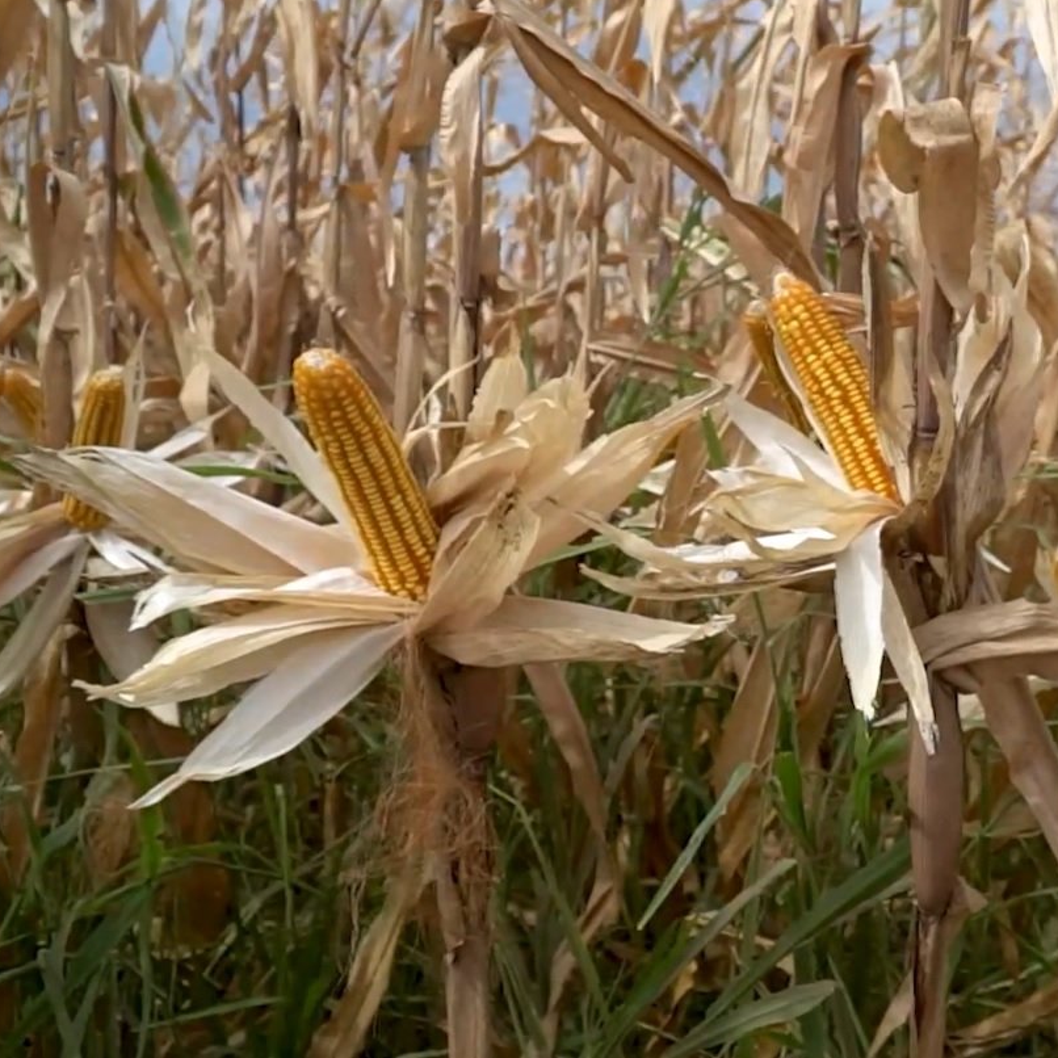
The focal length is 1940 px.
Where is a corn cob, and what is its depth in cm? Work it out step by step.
Pixel: (368, 473)
Endpoints: (313, 348), (423, 596)
Span in the image = sqrt((423 - 313)^2 + (596 - 348)^2) = 271 px
Actual span: about 16.6 cm
Distance = focal length * actual span / span in the image = 1940 * 16.6 / 271 = 118.8 cm
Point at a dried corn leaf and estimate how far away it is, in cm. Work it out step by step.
Pixel: (642, 127)
Endpoints: (486, 1), (815, 280)
Span in the image = sqrt((815 - 486)^2 + (280 - 1)^2) = 431 px
Actual span: about 29.9 cm
Distance = focal length * actual span / span in the image = 1940 * 29.9 / 431 = 134.6 cm
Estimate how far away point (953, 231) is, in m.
1.153
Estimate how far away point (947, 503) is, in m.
1.203
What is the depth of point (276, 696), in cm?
122.5
